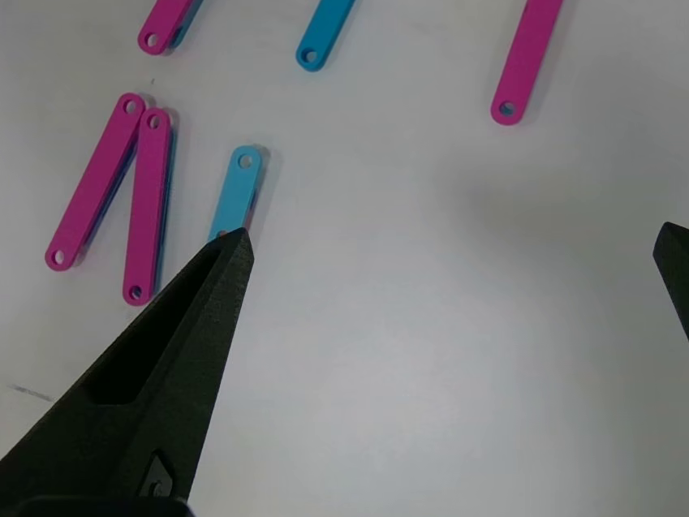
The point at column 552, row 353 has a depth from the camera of 11.7 in.
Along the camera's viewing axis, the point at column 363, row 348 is 12.9 in out.
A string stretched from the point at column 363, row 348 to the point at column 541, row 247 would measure 4.9 in.
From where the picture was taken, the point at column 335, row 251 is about 13.2 in away.
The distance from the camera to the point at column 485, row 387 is 12.1 in.
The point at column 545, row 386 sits 11.7 in from the camera.
